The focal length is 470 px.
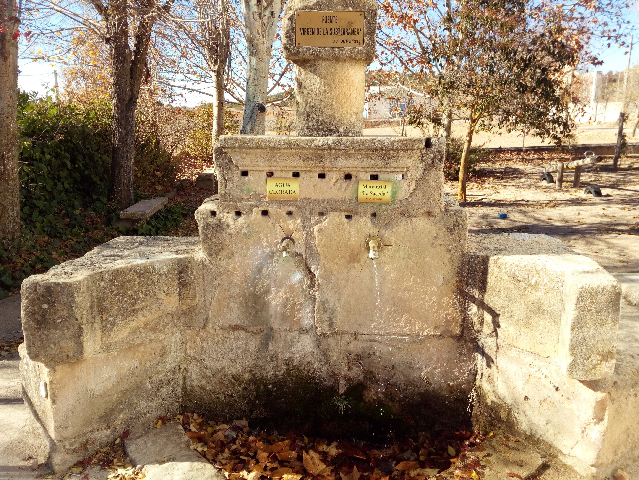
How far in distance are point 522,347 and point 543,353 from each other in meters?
0.12

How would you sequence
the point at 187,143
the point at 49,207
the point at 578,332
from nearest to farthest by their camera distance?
the point at 578,332, the point at 49,207, the point at 187,143

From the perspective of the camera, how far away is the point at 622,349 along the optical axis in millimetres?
2578

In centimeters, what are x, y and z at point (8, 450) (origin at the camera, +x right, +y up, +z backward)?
(-168, -114, -252)

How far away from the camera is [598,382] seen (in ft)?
7.38

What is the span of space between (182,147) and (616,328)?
1266cm

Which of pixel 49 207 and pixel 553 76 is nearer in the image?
pixel 49 207

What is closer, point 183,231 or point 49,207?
point 49,207

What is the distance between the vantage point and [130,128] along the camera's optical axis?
787 cm

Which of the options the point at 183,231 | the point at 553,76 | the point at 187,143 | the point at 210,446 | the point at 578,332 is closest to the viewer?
the point at 578,332

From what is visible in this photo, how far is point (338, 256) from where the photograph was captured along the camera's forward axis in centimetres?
277

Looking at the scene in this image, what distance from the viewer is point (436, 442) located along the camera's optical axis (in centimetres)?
285

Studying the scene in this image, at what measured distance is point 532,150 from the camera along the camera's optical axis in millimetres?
17694

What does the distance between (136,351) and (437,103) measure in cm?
931

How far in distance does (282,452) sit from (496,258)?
5.42ft

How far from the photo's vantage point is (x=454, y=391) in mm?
2935

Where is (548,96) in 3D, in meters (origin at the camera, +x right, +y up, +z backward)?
(4.68, 2.93, -9.59)

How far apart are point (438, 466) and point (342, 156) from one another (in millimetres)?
1815

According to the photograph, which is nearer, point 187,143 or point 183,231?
point 183,231

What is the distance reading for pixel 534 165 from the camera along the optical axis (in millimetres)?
15525

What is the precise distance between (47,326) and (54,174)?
5.92m

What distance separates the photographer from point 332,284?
2.81 meters

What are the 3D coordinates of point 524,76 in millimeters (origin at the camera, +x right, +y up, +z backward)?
(4121, 3282, -9436)
